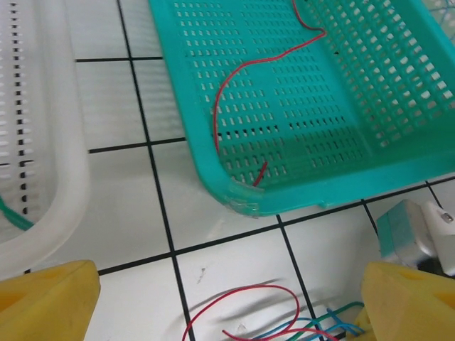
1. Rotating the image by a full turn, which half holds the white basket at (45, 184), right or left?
left
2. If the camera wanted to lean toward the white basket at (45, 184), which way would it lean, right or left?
left
